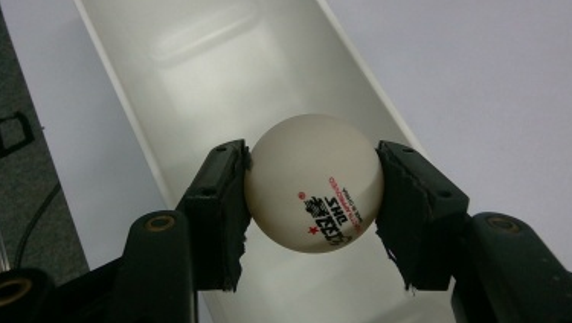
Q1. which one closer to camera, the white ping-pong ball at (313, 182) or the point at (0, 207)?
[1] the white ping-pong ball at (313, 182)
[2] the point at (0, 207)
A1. 1

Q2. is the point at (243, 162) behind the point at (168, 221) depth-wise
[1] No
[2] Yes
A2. 2

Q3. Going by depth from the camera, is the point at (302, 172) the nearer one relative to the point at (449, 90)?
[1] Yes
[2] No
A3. 1

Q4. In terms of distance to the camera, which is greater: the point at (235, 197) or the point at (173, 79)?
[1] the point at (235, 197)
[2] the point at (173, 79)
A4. 2

